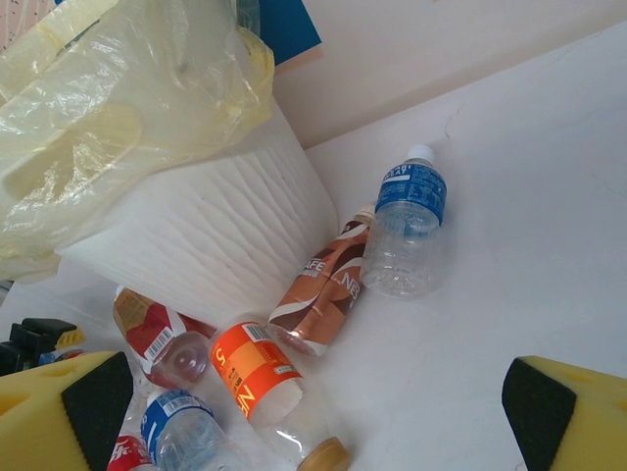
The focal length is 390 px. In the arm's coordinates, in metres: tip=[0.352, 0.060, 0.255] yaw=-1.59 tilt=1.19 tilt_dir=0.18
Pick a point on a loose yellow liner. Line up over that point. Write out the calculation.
Loose yellow liner: at (118, 98)
Going straight down, the gripper lands: below the picture
Error right in the picture ≈ -0.105 m
Error up in the picture ≈ 0.153 m
Picture right, in the arm's axes = (cos(yaw), sin(yaw)) = (cos(-1.59), sin(-1.59)) = (-0.019, -1.000)
Picture up, in the arm's axes = (-sin(yaw), cos(yaw)) = (1.000, -0.019)
Move = error right * picture right + error up * picture up = -0.105 * (-0.019, -1.000) + 0.153 * (1.000, -0.019) = (0.155, 0.102) m
Goal = tip + move = (0.352, 0.060) + (0.155, 0.102) = (0.507, 0.162) m
Distance to move = sqrt(0.155^2 + 0.102^2) = 0.186 m
Already lined up (within 0.02 m)? 0.186 >= 0.02, so no
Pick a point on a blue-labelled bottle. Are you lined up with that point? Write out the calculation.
Blue-labelled bottle: at (409, 221)
Going straight down, the gripper lands: below the picture
Error right in the picture ≈ 0.001 m
Error up in the picture ≈ 0.195 m
Picture right, in the arm's axes = (cos(yaw), sin(yaw)) = (cos(-1.59), sin(-1.59)) = (-0.019, -1.000)
Picture up, in the arm's axes = (-sin(yaw), cos(yaw)) = (1.000, -0.019)
Move = error right * picture right + error up * picture up = 0.001 * (-0.019, -1.000) + 0.195 * (1.000, -0.019) = (0.195, -0.005) m
Goal = tip + move = (0.352, 0.060) + (0.195, -0.005) = (0.547, 0.055) m
Distance to move = sqrt(0.195^2 + (-0.005)^2) = 0.195 m
Lined up (within 0.02 m)? 0.195 >= 0.02, so no
